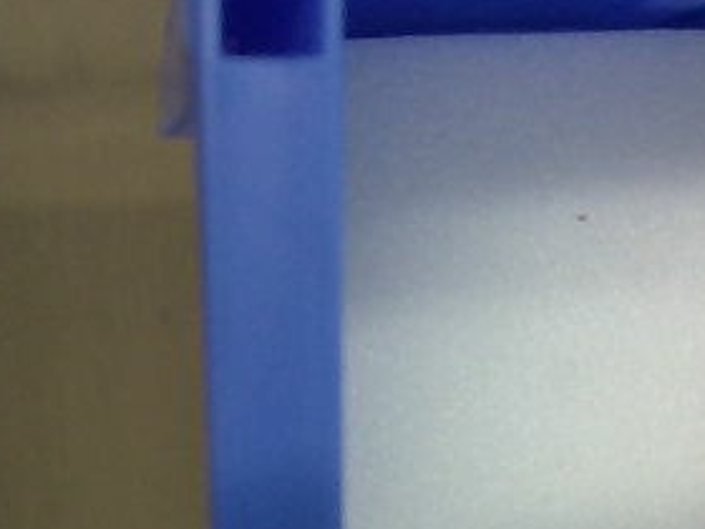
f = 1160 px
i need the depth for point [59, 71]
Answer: about 28.9 cm
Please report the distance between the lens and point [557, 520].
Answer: about 30.0 cm
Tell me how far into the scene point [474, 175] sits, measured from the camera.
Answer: about 28.4 cm
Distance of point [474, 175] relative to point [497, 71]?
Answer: about 2.4 cm
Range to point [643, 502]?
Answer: about 30.3 cm
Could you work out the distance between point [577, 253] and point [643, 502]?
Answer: about 6.8 cm
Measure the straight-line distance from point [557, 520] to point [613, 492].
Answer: about 1.6 cm
